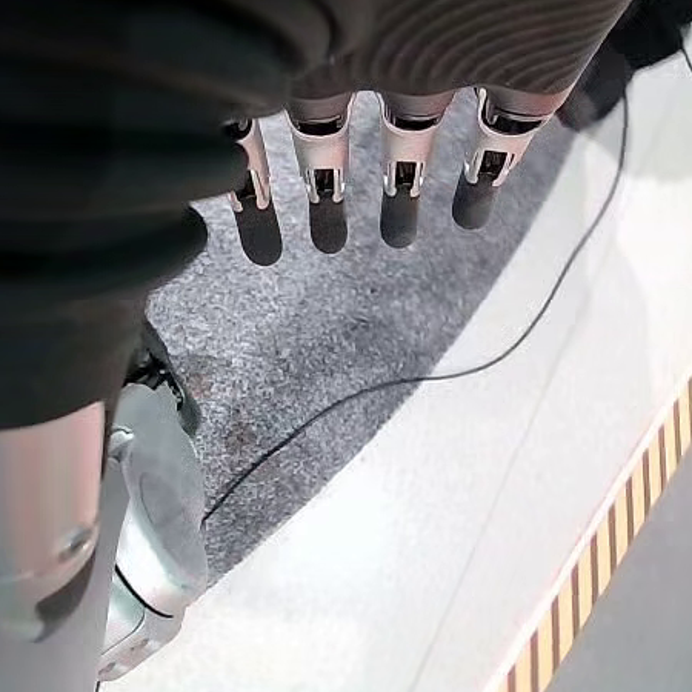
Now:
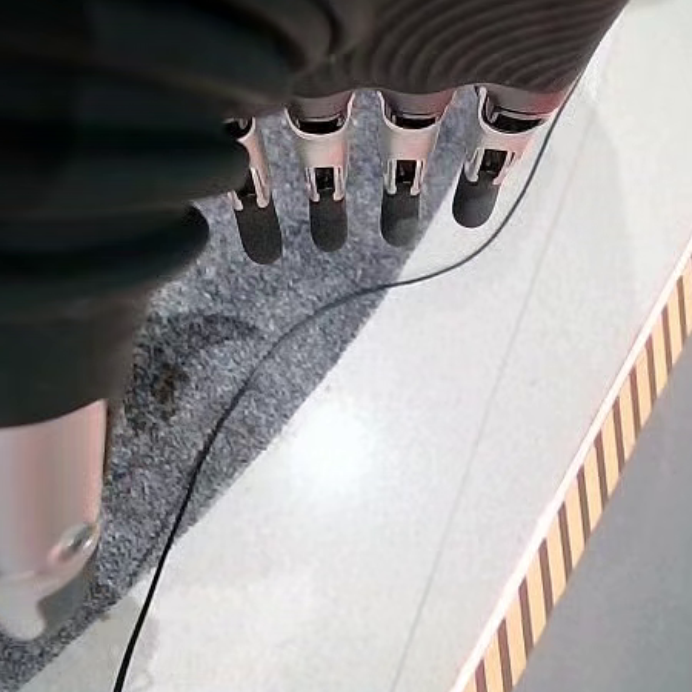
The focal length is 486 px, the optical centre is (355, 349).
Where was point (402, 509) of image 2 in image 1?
[413, 578]
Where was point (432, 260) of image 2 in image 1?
[461, 362]
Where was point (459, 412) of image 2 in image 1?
[471, 496]
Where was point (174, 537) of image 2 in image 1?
[221, 571]
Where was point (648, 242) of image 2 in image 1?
[649, 366]
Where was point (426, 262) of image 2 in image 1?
[456, 363]
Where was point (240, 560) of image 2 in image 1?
[270, 602]
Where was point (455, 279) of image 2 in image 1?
[479, 379]
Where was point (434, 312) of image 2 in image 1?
[458, 405]
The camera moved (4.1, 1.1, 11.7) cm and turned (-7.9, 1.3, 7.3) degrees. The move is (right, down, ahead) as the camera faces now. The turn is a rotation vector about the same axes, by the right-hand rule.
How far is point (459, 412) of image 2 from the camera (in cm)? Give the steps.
Match in image 1: (471, 496)
Lens distortion: small
Without the rotation = (471, 496) rotated by (7.9, -1.3, -7.3) degrees = (469, 410)
Disparity in x = 469 - 459 = 10 px
Pixels from centre = 469 - 355 = 114 px
Depth = (focal length · move right - pixels from centre · move ahead) / disparity = (486 · 4.1 - 114 · 11.7) / 10 = (1992.6 - 1333.8) / 10 = 658.8 / 10 = 65.9 cm
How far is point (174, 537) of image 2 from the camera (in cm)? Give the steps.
Match in image 1: (221, 571)
Lens distortion: small
Without the rotation = (221, 571) rotated by (7.9, -1.3, -7.3) degrees = (240, 510)
Disparity in x = 240 - 174 = 66 px
Pixels from centre = 240 - 355 = -115 px
Depth = (focal length · move right - pixels from centre · move ahead) / disparity = (486 · 4.1 - (-115) · 11.7) / 66 = (1992.6 - (-1345.5)) / 66 = 3338.1 / 66 = 50.6 cm
